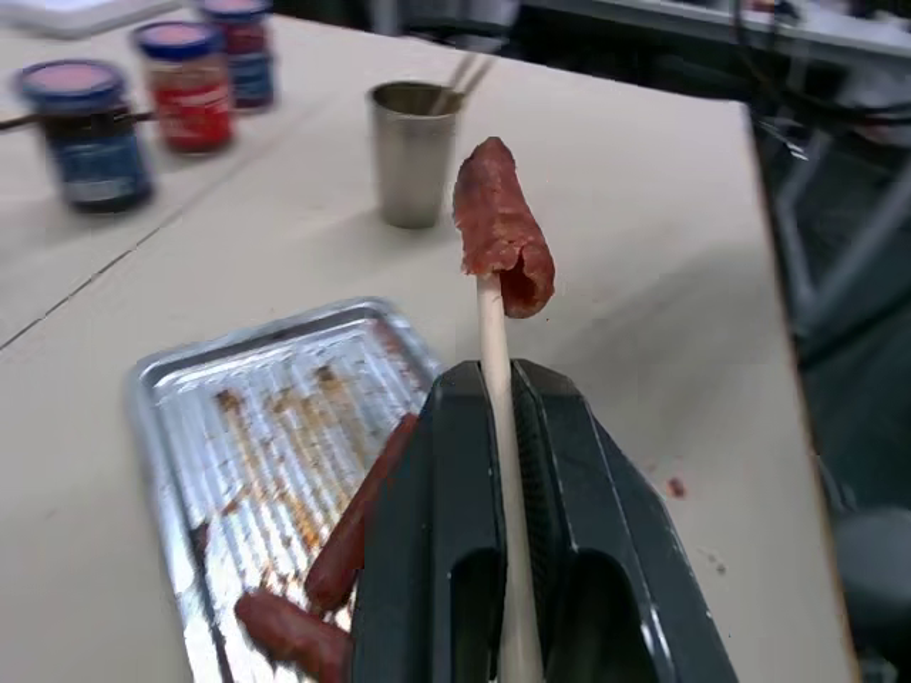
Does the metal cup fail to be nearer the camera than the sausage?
Yes.
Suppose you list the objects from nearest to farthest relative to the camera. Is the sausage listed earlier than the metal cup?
Yes.
